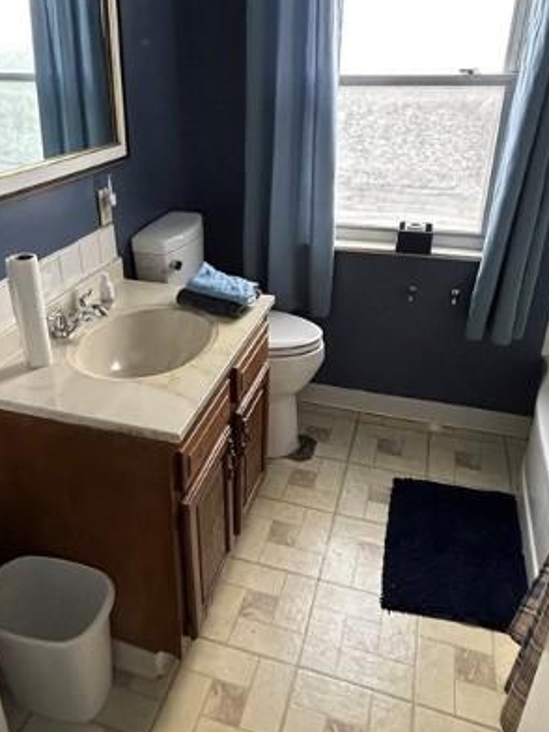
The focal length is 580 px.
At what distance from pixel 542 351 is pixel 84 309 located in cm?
179

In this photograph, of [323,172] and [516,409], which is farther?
[516,409]

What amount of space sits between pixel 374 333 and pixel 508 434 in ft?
2.37

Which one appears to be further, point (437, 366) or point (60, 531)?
point (437, 366)

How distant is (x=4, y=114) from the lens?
4.32ft

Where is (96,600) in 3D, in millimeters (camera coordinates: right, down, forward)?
(-457, 586, 1457)

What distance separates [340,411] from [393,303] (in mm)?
574

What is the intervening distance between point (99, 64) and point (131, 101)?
0.69 feet

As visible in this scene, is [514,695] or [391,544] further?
[391,544]

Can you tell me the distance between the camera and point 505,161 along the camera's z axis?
206 cm

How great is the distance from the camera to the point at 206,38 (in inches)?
84.1

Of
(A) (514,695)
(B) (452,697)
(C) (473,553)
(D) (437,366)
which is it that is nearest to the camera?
(A) (514,695)

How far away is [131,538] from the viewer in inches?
54.0

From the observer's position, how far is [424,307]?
246 cm

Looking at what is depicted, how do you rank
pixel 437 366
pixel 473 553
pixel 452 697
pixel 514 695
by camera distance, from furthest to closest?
pixel 437 366
pixel 473 553
pixel 452 697
pixel 514 695

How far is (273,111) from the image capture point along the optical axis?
83.1 inches

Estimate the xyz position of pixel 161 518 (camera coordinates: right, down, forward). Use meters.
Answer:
(-0.26, 0.34, 1.32)

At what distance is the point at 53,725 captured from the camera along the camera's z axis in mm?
1458

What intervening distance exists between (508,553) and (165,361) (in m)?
1.32

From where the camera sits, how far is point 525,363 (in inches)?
96.8

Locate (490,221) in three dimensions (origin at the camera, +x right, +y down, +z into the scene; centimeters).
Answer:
(78, -54, 215)

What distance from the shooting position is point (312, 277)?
237cm

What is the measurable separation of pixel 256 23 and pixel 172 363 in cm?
127
